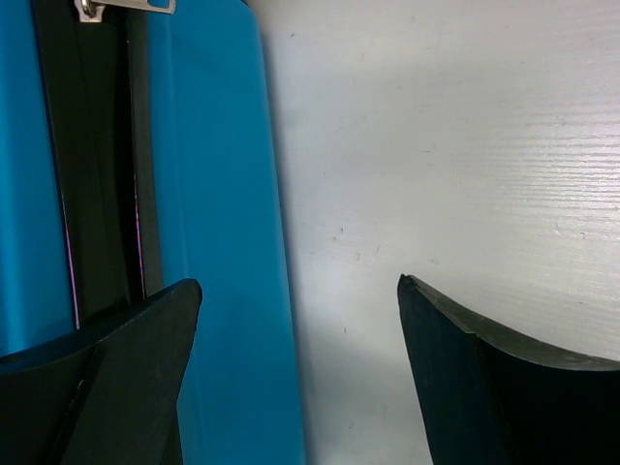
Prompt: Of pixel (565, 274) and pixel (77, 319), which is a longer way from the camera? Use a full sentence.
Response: As for pixel (565, 274) and pixel (77, 319), the farther away is pixel (565, 274).

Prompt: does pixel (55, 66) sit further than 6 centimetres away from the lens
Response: yes

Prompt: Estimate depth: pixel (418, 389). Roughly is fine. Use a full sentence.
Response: In this image, the depth of pixel (418, 389) is roughly 12 centimetres.

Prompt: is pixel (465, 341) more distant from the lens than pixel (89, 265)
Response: no

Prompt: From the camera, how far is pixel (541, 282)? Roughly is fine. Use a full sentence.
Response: The camera's distance to pixel (541, 282) comes out to 17 centimetres.

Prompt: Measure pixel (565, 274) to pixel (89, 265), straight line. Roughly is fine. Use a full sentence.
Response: The straight-line distance between pixel (565, 274) and pixel (89, 265) is 18 centimetres.

